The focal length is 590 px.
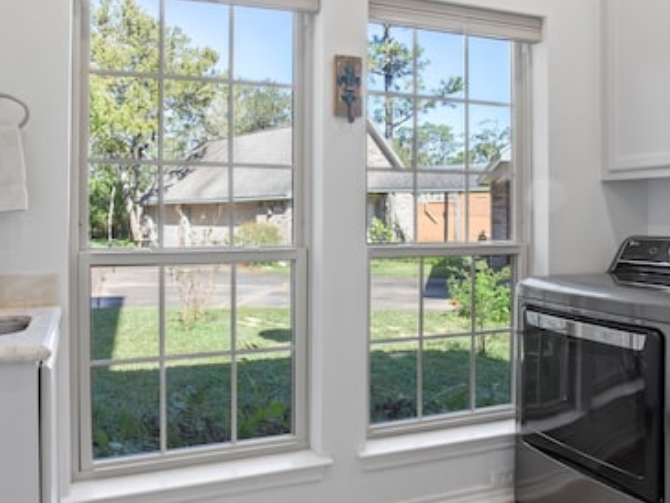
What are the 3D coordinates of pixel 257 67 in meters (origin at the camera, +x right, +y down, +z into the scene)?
(-0.30, -0.72, 2.27)

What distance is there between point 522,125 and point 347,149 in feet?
3.18

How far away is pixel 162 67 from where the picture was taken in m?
2.13

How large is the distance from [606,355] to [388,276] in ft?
2.82

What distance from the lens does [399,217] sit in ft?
8.36

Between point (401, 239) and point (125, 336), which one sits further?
point (401, 239)

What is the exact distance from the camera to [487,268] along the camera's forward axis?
9.04 ft

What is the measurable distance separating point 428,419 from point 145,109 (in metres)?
1.73

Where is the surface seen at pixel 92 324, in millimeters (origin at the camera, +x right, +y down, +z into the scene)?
(-865, 257, 2079)

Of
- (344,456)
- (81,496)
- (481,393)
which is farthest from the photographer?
(481,393)

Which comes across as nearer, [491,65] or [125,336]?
[125,336]

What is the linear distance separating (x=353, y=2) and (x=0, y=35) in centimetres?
127

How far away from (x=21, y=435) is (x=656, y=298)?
191cm

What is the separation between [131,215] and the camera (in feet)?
6.94

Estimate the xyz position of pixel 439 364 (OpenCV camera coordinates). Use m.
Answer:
(0.45, 0.49, 2.68)

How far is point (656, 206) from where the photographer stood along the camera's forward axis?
292 centimetres

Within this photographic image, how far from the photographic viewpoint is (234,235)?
7.45 ft

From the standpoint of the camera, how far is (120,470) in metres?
2.12

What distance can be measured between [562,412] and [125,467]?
1623 millimetres

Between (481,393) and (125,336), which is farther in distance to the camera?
(481,393)

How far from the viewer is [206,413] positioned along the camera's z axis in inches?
89.9

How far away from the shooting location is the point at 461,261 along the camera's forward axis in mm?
2693

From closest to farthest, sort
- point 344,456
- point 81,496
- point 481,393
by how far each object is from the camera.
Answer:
point 81,496, point 344,456, point 481,393
